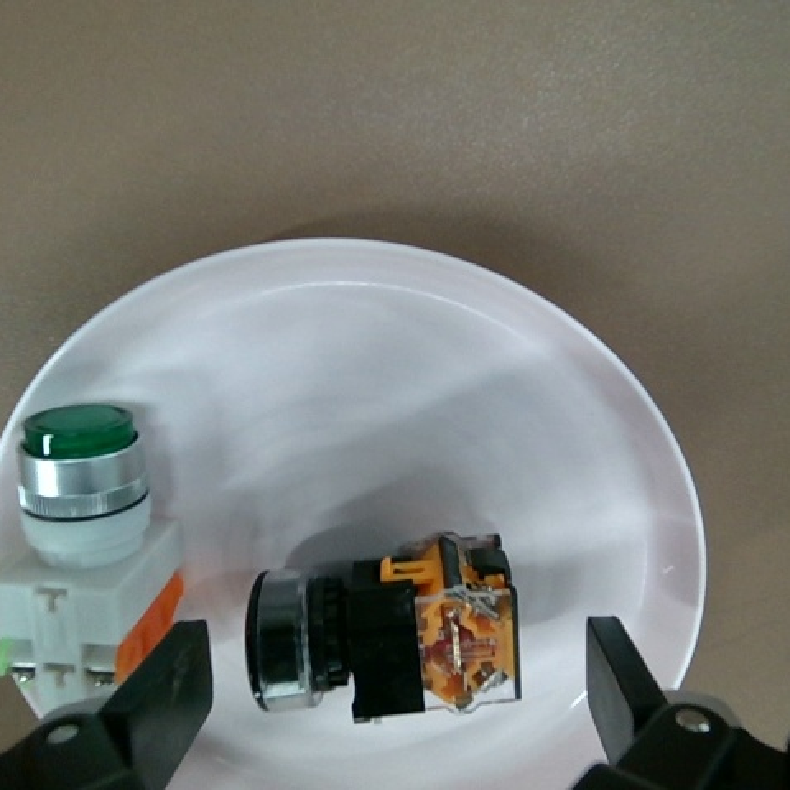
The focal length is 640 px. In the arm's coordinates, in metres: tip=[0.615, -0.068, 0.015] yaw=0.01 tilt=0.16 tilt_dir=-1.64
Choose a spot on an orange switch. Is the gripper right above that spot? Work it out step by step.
Orange switch: pixel (387, 642)
Going straight down, the gripper lands at: (397, 629)
Error right in the picture ≈ -0.002 m
Error up in the picture ≈ 0.001 m
Picture right, in the arm's axes = (cos(yaw), sin(yaw)) = (cos(0.01), sin(0.01)) = (1.000, 0.010)
Picture up, in the arm's axes = (-sin(yaw), cos(yaw)) = (-0.010, 1.000)
Move = error right × picture right + error up × picture up = -0.002 × (1.000, 0.010) + 0.001 × (-0.010, 1.000) = (-0.002, 0.001) m
New position = tip + move = (0.615, -0.068) + (-0.002, 0.001) = (0.613, -0.067) m
Length of the move = √((-0.002)² + 0.001²) = 0.002 m
Lined up (within 0.02 m)? 0.002 < 0.02, so yes
